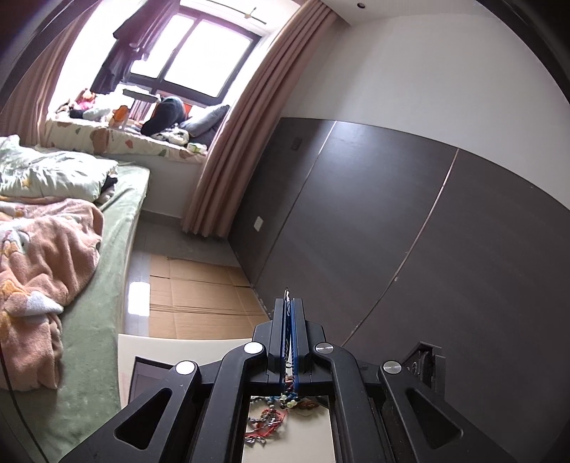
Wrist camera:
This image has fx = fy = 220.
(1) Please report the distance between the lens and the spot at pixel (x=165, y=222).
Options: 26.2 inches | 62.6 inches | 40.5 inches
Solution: 62.6 inches
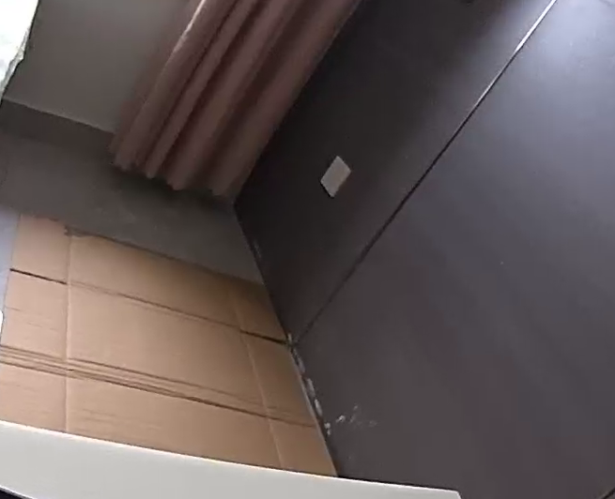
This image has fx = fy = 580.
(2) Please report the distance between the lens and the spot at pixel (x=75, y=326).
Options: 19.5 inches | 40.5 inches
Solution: 40.5 inches
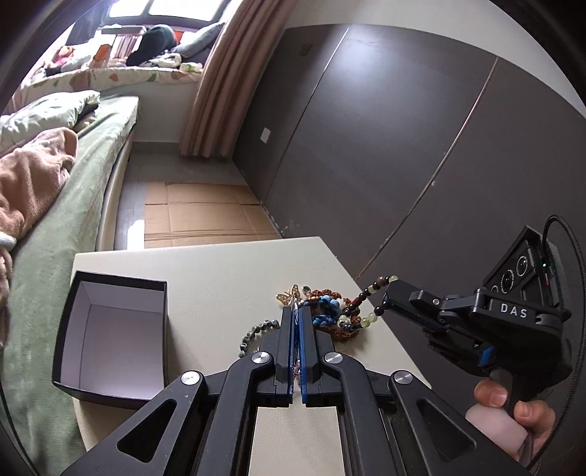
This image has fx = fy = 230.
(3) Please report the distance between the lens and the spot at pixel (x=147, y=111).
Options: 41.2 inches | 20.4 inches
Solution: 41.2 inches
